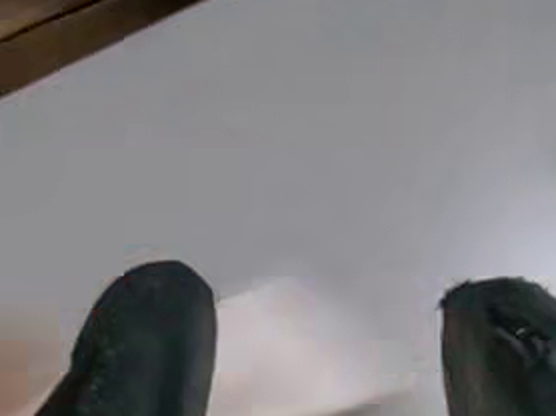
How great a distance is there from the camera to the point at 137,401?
69mm

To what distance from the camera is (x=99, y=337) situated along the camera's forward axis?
0.079 meters

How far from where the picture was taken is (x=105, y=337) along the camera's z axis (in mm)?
78

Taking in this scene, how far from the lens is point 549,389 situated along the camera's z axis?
7.1 centimetres
